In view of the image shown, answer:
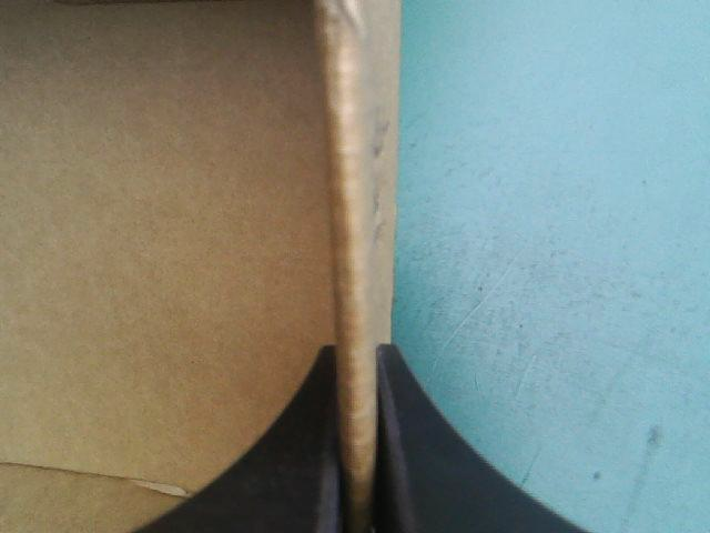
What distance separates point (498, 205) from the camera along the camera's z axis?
348 mm

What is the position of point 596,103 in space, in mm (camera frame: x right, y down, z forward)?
(157, -88, 357)

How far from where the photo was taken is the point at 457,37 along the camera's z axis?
38.4 centimetres

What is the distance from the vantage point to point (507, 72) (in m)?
0.372

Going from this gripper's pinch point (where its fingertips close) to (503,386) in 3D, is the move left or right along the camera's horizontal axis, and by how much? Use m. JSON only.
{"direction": "right", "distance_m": 0.085}

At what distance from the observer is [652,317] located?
317 mm

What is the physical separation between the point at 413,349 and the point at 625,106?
206 millimetres

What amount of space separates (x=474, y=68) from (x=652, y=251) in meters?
0.164

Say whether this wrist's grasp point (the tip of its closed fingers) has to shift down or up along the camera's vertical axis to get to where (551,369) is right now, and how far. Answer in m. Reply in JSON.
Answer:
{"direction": "down", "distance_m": 0.042}

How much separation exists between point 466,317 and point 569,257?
0.072 meters

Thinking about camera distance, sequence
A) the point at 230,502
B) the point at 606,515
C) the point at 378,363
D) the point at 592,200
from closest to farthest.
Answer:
the point at 230,502
the point at 378,363
the point at 606,515
the point at 592,200

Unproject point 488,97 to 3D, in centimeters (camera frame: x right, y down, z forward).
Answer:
(9.1, -9.6, 36.9)

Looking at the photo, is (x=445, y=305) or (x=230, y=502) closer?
(x=230, y=502)

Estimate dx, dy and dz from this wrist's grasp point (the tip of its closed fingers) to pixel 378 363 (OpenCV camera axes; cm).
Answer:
(0.4, -0.8, -1.6)

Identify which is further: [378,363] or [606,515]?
[606,515]

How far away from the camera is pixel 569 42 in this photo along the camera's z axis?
37.1 cm

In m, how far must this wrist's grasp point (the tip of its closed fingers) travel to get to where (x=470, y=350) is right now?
0.217

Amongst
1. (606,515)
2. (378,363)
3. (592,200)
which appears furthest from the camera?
(592,200)

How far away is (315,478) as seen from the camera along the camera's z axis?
0.233ft

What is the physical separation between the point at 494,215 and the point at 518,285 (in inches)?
1.83

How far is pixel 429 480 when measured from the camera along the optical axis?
0.071 meters

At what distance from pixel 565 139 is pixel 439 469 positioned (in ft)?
1.052

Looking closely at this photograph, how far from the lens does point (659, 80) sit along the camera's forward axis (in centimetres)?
35.5

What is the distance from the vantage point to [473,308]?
1.090 ft

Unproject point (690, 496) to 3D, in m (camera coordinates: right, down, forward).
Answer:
(0.177, 0.135, 0.290)

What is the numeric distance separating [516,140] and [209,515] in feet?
1.098
